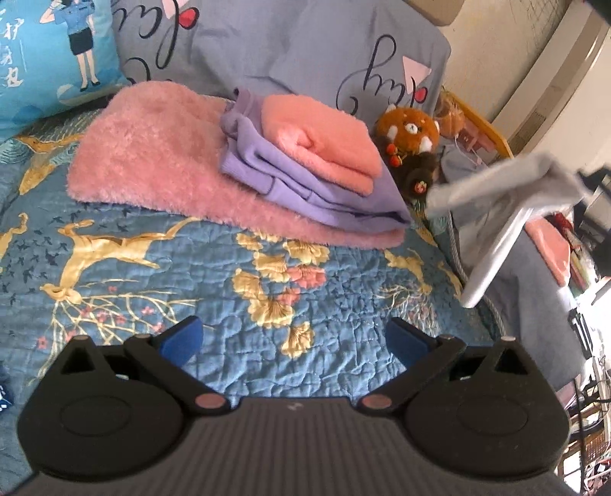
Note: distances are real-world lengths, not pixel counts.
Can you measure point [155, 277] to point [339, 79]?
Looks like 56.2 centimeters.
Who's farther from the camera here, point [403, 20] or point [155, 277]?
Looks like point [403, 20].
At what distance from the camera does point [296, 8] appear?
Close to 42.2 centimeters.
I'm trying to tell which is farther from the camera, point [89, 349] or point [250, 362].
That's point [250, 362].
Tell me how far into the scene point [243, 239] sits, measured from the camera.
It's about 32.8 centimeters away.
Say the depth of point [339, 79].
55.7 centimeters or so.
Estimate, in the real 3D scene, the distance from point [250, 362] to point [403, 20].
They're about 75.0 centimeters apart.
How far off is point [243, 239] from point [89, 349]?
approx 25.9 centimeters
